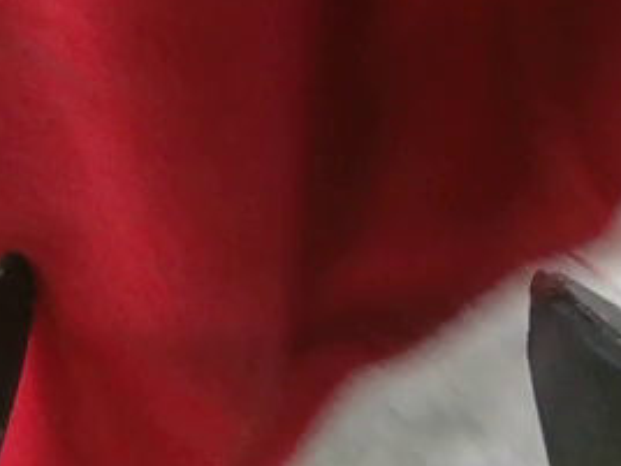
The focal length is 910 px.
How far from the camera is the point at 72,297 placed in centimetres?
15.1

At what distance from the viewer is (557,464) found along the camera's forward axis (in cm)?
13.4

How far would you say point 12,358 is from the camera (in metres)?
0.14

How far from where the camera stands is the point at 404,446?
10.47 inches

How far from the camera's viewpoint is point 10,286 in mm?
141

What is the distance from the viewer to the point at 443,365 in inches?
10.89

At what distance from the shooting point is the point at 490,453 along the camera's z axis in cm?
26.9
